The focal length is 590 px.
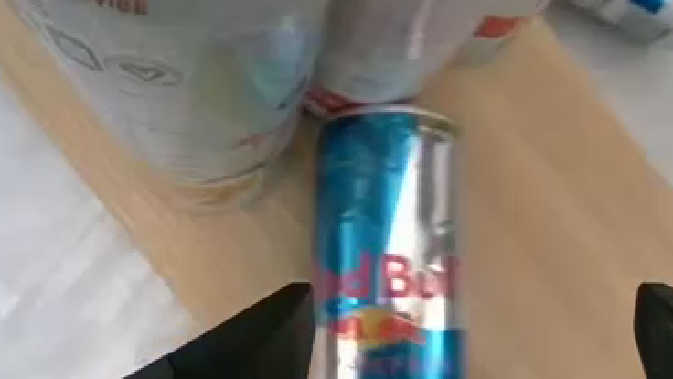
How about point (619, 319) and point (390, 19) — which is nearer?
point (390, 19)

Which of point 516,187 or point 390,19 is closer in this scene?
point 390,19

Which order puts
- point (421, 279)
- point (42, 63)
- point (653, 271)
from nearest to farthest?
point (421, 279) → point (42, 63) → point (653, 271)

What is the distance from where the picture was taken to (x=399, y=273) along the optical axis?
174 millimetres

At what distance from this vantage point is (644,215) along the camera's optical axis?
0.25m

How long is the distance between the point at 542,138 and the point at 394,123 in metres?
0.09

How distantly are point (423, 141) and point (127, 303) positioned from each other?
0.14 meters

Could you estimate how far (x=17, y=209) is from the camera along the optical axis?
0.25 metres

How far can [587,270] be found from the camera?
0.24 metres

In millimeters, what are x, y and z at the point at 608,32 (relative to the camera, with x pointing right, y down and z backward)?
(152, -89, -316)

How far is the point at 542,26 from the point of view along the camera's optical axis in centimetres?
25.7

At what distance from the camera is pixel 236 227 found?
214 mm

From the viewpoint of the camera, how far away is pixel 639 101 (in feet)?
1.02

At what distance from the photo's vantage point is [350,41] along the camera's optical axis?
0.15 meters

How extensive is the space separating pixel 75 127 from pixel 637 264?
0.747ft

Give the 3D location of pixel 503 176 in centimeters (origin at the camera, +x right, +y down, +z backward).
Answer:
(6.9, -0.5, -23.8)

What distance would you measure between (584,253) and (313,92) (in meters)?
0.13

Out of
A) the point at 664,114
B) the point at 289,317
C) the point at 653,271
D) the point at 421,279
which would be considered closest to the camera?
the point at 289,317

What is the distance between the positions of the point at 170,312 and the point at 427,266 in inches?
4.74

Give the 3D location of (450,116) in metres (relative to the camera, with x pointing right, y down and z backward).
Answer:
(0.047, -0.030, -0.239)

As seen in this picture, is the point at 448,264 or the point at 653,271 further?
the point at 653,271

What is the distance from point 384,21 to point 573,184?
0.14 m

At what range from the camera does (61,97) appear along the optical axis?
0.720 feet
